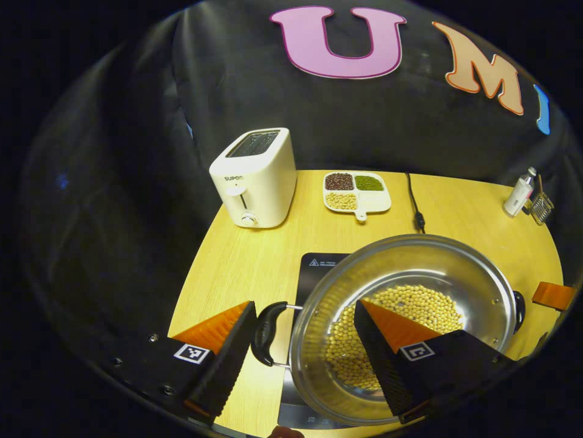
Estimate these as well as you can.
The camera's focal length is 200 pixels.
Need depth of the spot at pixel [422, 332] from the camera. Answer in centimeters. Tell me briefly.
The spot at pixel [422, 332] appears at a camera distance of 7.3 cm.

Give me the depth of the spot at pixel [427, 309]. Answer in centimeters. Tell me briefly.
The spot at pixel [427, 309] lies at roughly 18.6 cm from the camera.

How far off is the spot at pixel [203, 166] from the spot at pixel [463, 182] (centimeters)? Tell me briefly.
Straight-line distance, the spot at pixel [463, 182] to the spot at pixel [203, 166]: 99.7 cm.

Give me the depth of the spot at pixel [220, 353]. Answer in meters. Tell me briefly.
The distance between the lens and the spot at pixel [220, 353] is 0.069 m.

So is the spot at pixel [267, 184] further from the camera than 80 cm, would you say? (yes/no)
no

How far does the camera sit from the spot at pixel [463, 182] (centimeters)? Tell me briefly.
The camera sees the spot at pixel [463, 182] at a depth of 49.7 cm.

